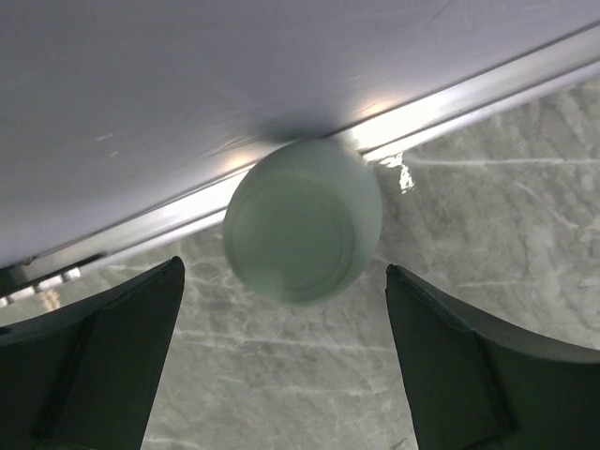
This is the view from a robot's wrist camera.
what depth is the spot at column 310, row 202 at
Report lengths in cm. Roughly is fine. 13 centimeters
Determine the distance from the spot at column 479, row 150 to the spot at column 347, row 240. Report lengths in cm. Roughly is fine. 13 centimeters
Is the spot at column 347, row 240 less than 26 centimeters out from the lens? Yep
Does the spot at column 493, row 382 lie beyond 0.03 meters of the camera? Yep
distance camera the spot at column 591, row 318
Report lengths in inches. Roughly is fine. 9 inches
